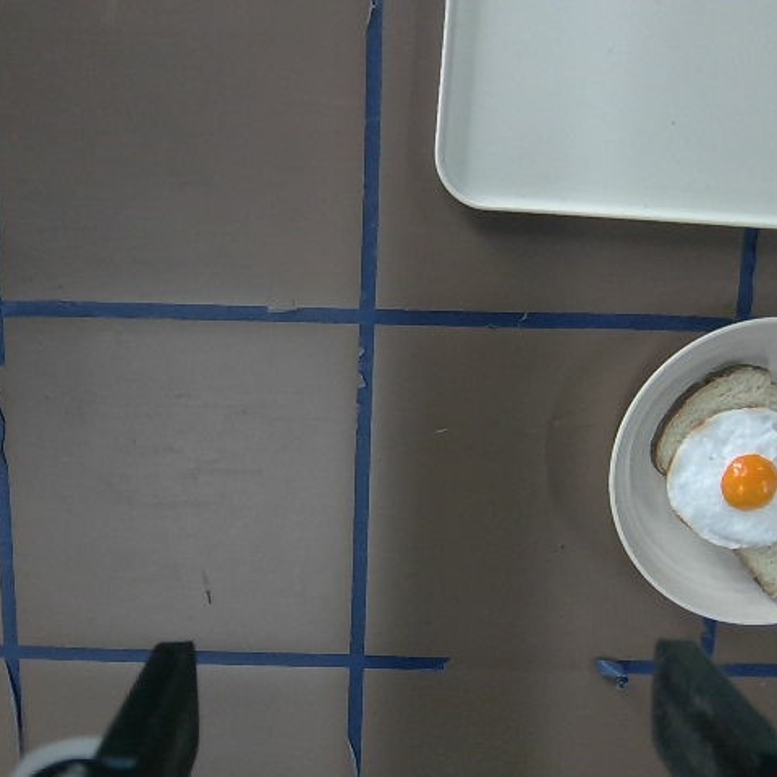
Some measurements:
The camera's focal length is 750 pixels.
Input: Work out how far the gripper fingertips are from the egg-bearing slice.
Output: 0.377 metres
